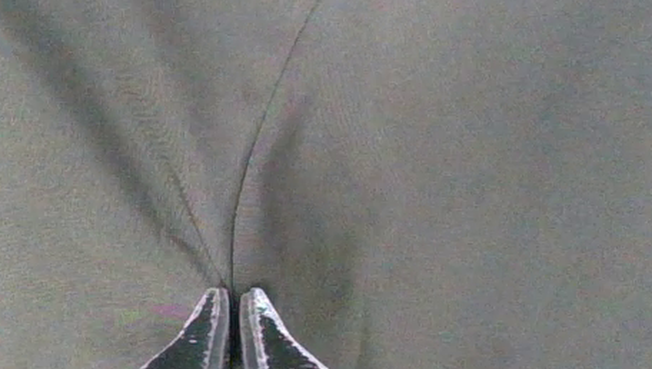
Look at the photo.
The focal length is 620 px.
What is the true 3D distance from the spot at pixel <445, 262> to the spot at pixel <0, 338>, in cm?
13 centimeters.
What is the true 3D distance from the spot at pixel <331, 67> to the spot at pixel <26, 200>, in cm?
9 centimeters.
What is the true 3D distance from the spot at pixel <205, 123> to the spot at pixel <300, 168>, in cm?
3 centimeters.
